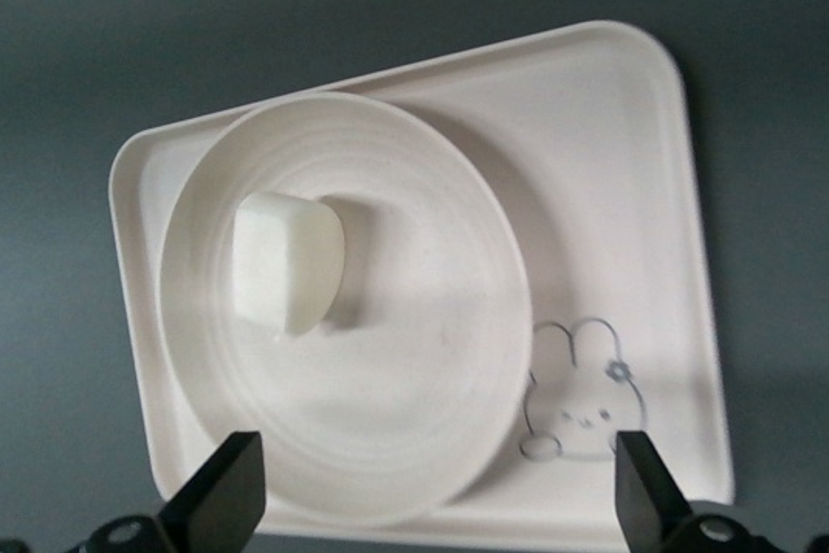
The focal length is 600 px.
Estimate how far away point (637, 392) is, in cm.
25.1
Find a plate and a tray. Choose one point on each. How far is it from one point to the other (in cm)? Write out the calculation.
Plate: pixel (381, 409), depth ≈ 29.3 cm
Tray: pixel (567, 115), depth ≈ 25.4 cm
Offset in the image plane ≈ 16.0 cm
Depth offset = 29.3 − 25.4 = 3.9 cm
Distance = √(offset in the image plane² + depth offset²) = √(16.0² + 3.9²) = 16.5 cm
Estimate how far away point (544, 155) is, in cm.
25.9
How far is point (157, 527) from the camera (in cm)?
11.1
